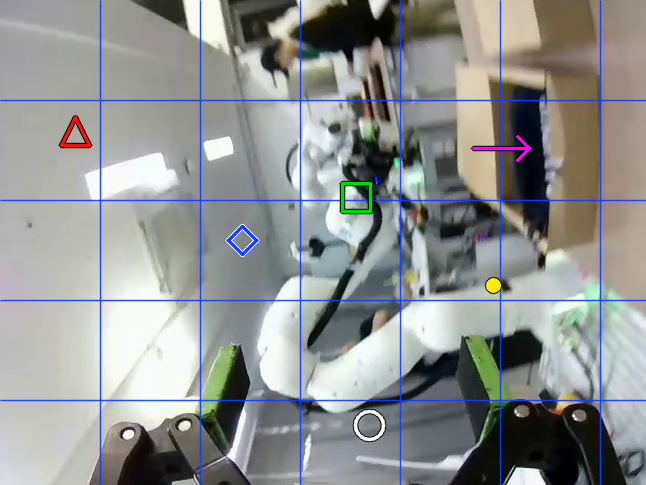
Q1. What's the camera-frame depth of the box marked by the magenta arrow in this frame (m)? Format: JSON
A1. {"value_m": 0.50}

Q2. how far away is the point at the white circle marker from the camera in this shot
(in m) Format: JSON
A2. {"value_m": 3.71}

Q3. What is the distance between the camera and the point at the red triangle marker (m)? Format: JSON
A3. {"value_m": 1.87}

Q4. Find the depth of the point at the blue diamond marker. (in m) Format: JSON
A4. {"value_m": 4.64}

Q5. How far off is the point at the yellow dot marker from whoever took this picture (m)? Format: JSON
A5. {"value_m": 0.76}

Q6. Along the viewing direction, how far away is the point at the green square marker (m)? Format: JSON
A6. {"value_m": 0.92}

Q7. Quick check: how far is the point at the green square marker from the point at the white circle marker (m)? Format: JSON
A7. {"value_m": 3.47}

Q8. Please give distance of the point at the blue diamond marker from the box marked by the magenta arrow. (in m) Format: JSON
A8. {"value_m": 4.34}

